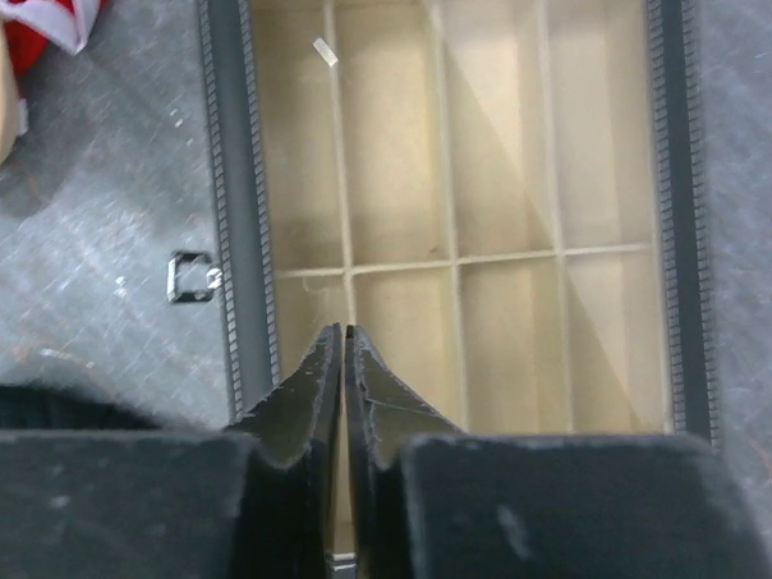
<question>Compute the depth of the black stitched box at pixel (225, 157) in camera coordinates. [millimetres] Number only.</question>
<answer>264</answer>
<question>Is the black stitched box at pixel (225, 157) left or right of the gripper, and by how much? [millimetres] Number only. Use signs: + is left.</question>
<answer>57</answer>
